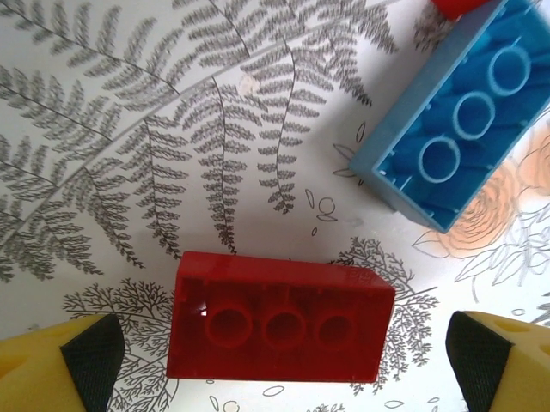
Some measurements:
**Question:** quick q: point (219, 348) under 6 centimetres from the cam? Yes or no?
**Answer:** no

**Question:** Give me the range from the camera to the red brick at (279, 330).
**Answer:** I'd estimate 10.0 centimetres.

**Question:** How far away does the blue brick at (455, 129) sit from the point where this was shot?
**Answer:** Estimated at 9.5 centimetres.

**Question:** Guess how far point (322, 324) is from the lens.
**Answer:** Depth: 10.2 centimetres.

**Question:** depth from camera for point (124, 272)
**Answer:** It's about 10.8 centimetres away.

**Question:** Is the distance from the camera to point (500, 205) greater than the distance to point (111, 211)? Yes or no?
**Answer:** yes

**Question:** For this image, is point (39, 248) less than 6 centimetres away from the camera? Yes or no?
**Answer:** no

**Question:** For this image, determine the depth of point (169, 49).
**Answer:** Looks like 9.9 centimetres.

